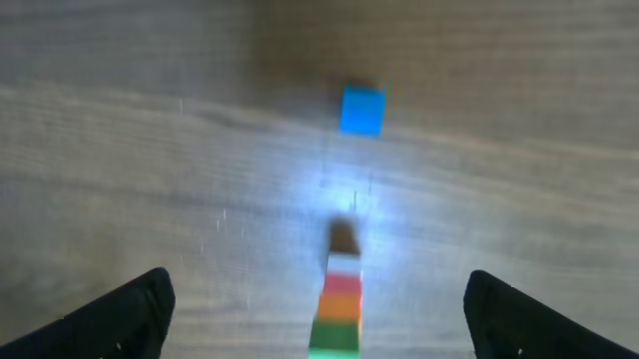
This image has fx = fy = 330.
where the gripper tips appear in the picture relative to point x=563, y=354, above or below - Above.
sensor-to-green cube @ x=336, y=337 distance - 0.18 m.
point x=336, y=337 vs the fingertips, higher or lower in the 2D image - Lower.
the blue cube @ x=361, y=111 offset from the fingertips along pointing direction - 0.13 m.
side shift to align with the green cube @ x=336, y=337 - Right by 0.01 m.
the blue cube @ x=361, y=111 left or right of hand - Right.
